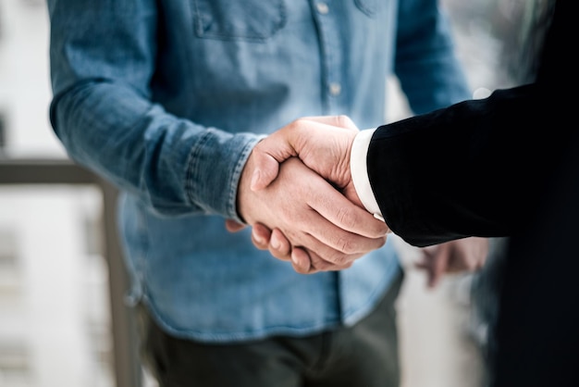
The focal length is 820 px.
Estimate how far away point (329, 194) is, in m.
0.727
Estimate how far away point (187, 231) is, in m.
0.889
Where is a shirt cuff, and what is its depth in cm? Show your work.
Location: (363, 171)
Endpoints: (358, 132), (375, 217)
Span in the image = √((375 - 358)² + (217 - 132)²) = 87 px
Actual span ≈ 7.5 cm
Distance = focal length · actual span / span in the image = 820 · 7.5 / 87 = 70.7 cm
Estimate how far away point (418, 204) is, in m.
0.675
